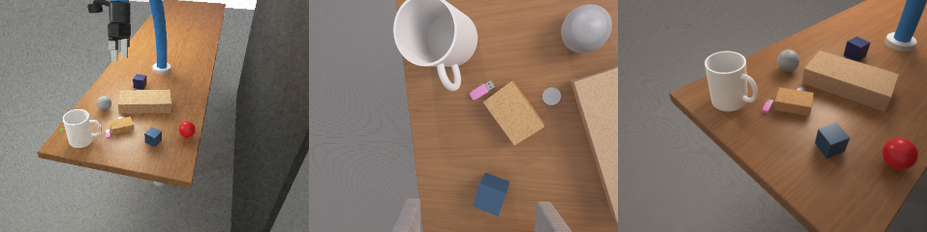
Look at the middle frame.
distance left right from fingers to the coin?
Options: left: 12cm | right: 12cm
right: 12cm
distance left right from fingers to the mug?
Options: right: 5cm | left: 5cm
left: 5cm
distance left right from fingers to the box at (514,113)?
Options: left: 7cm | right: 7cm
right: 7cm
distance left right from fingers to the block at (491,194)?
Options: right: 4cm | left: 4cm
right: 4cm
